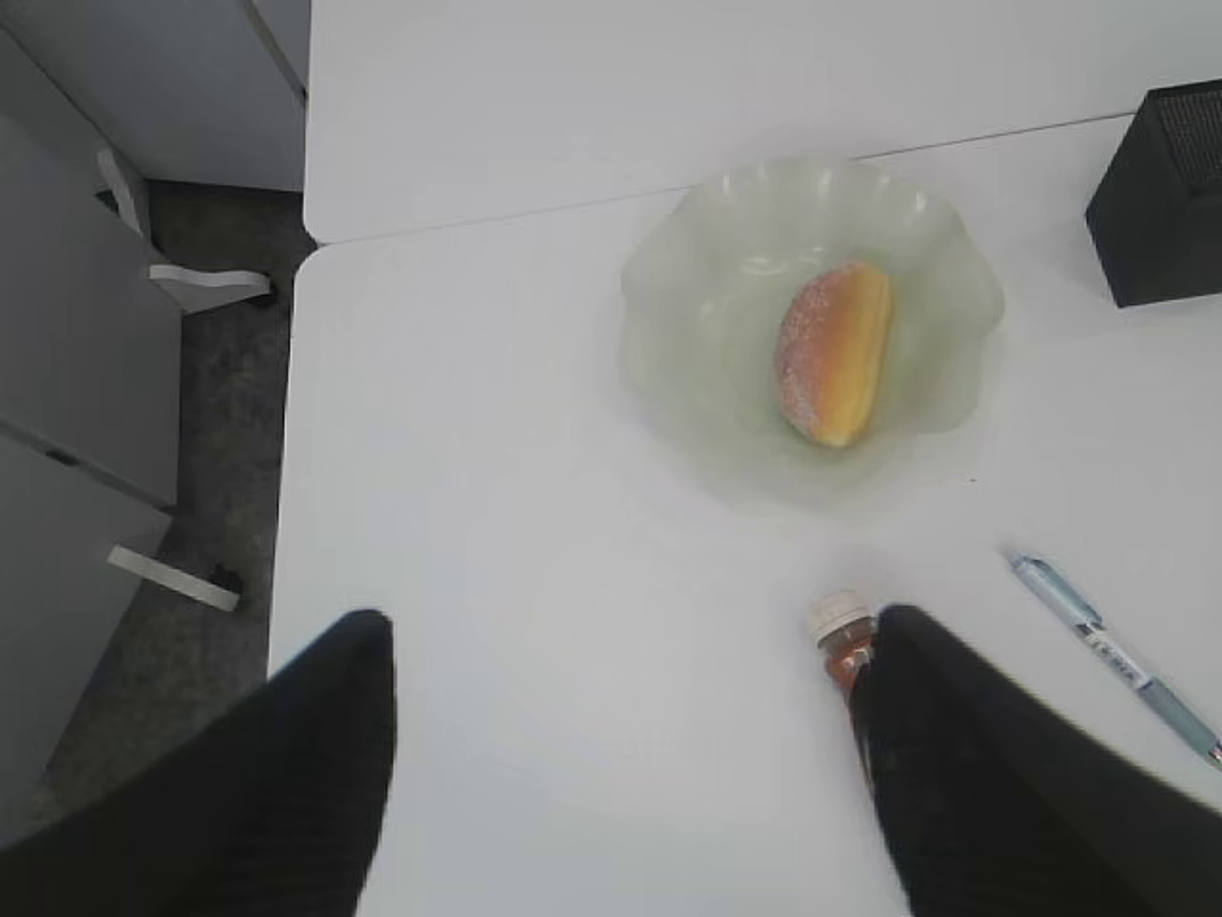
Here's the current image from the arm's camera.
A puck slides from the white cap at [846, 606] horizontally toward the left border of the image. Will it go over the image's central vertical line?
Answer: Yes
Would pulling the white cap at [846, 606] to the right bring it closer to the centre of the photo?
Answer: No
